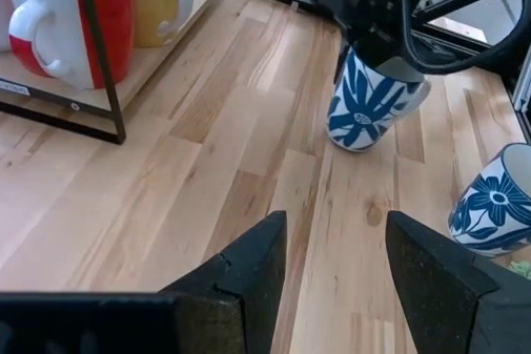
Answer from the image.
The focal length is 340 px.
[request] How far is the yellow mug seen at (157, 12) in front of your fingers, counting only the gripper's forward direction?
[reply] 10.9 in
[request] Shift needed to aim at the yellow mug seen at (157, 12), excluding any forward motion?
[reply] left by 6.5 in / up by 3.4 in
[request] Euclidean distance, fingertips → the red mug seen at (49, 27)?
[reply] 10.7 in
[request] Tell the distance of the fingers tips to the black frame rail seen at (115, 138).
[reply] 12.3 in
